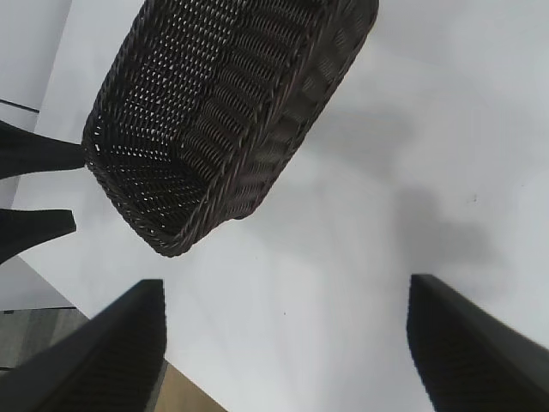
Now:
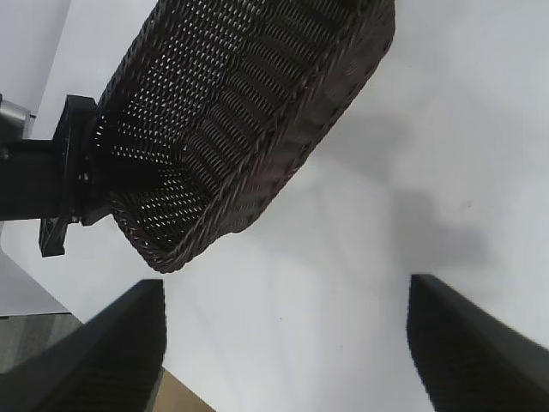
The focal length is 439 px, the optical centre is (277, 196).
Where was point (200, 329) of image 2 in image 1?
[202, 324]
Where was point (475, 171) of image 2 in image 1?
[479, 166]
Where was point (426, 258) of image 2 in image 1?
[428, 255]
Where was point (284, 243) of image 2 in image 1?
[285, 239]
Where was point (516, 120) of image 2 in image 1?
[521, 114]
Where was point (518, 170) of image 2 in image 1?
[522, 166]
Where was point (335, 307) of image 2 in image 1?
[337, 304]
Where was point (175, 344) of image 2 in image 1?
[177, 339]
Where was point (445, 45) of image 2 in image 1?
[449, 37]
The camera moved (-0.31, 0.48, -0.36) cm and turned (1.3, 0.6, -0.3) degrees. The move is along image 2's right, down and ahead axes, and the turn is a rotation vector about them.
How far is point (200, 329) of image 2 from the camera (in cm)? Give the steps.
In image 1: (202, 324)
Lens distortion: small
Without the rotation = (202, 324) rotated by (-1.3, -0.6, 0.3) degrees = (196, 335)
Shift in y = 335 − 329 = 6 px, too small to triangulate
Estimated depth ≈ 42.8 cm
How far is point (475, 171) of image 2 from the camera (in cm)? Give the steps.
In image 1: (479, 166)
Lens distortion: small
Without the rotation = (479, 166) rotated by (-1.3, -0.6, 0.3) degrees = (473, 177)
Shift in y = 177 − 171 = 6 px, too small to triangulate
Estimated depth ≈ 31.4 cm
